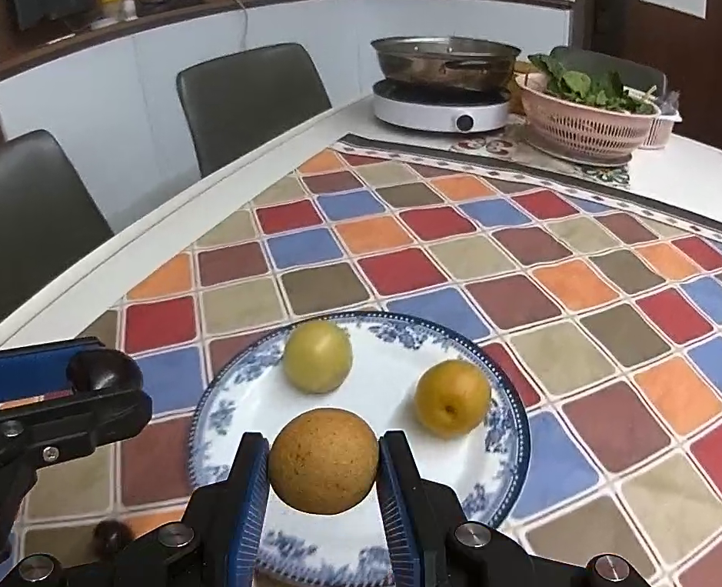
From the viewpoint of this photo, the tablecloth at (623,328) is 37.6 centimeters away.
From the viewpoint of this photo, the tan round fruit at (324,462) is 10.0 centimeters away.
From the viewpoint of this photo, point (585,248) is 47.9 centimeters away.
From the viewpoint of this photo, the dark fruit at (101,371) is 13.8 centimeters away.
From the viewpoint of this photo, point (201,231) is 53.0 centimeters away.
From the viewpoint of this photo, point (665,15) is 154.8 centimeters away.
